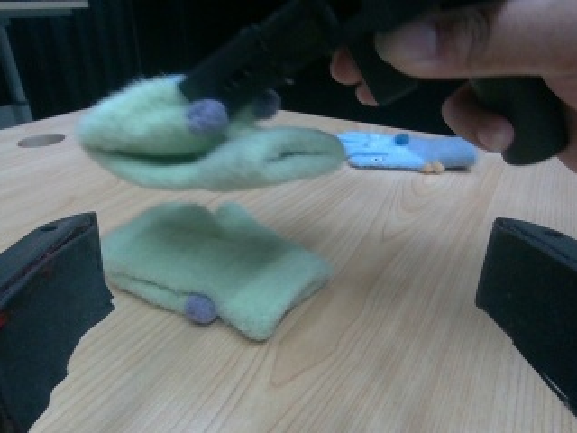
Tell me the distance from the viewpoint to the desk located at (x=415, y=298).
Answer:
~20.6 centimetres
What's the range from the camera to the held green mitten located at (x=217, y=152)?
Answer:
~16.0 centimetres
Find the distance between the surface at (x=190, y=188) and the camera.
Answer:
~16.7 centimetres
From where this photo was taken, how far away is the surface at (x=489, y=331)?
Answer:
~18.8 centimetres
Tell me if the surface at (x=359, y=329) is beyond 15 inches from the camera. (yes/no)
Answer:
no
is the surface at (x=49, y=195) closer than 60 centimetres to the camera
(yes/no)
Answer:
yes
